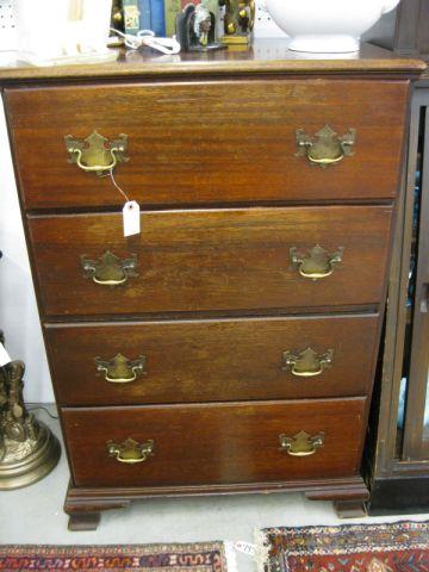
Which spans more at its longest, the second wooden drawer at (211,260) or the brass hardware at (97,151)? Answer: second wooden drawer
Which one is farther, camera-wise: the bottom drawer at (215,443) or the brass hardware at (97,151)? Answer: bottom drawer
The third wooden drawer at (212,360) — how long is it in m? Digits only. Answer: 0.74
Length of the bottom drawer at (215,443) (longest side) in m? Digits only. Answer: 0.71
